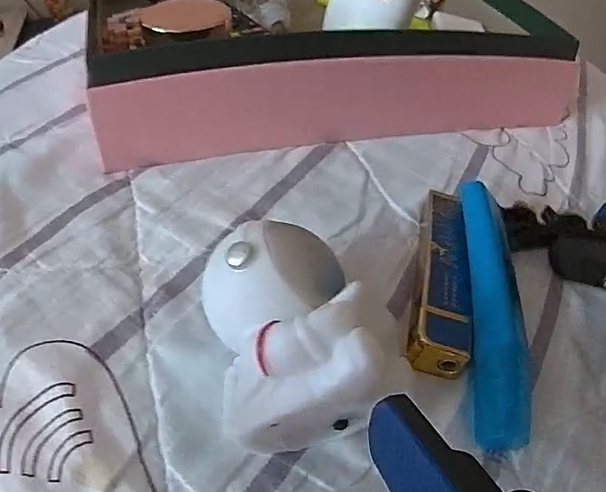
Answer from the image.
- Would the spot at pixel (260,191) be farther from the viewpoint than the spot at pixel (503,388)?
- Yes
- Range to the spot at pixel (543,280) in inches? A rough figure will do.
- Roughly 8in from the viewpoint.
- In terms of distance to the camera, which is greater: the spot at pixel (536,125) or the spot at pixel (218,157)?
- The more distant is the spot at pixel (536,125).
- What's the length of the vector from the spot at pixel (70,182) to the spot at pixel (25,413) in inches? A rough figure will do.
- ~4in
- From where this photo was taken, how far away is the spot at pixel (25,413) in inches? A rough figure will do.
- Its depth is about 5in.
